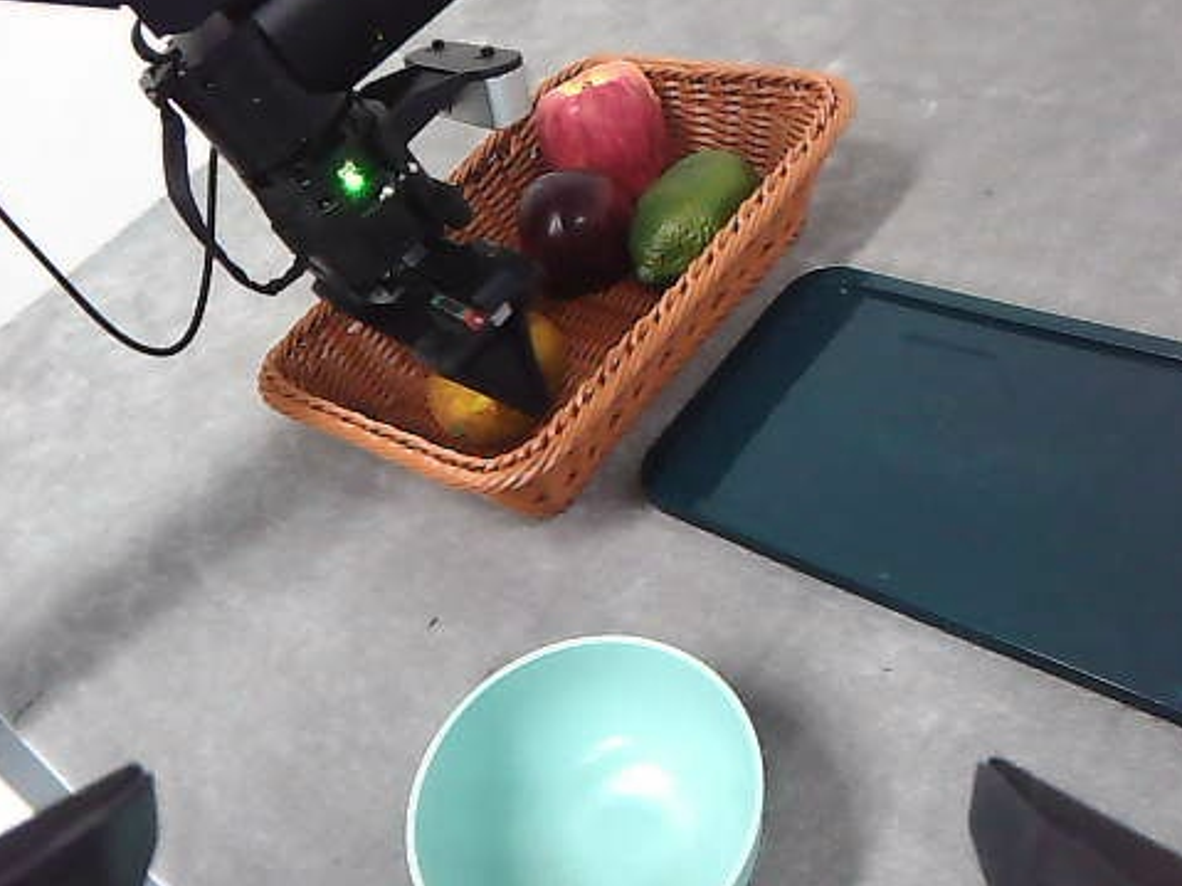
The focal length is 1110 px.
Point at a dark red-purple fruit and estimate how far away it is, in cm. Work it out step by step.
Pixel: (576, 218)
Endpoints: (573, 171), (573, 294)
Apparent size = 294 - 171 = 123 px
Real size ~ 6.1 cm
Distance = focal length * real size / apparent size = 1110 * 6.1 / 123 = 55.0 cm
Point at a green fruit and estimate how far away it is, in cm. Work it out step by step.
Pixel: (689, 208)
Endpoints: (635, 268), (732, 153)
Apparent size = sqrt((732 - 635)**2 + (268 - 153)**2) = 150 px
Real size ~ 7.4 cm
Distance = focal length * real size / apparent size = 1110 * 7.4 / 150 = 54.8 cm
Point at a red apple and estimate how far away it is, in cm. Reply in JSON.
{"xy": [600, 112], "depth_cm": 57.8}
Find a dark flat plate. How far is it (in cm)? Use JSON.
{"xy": [990, 482], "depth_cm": 45.0}
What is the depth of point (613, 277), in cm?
57.9
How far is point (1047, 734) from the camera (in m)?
0.383
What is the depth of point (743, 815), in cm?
36.8
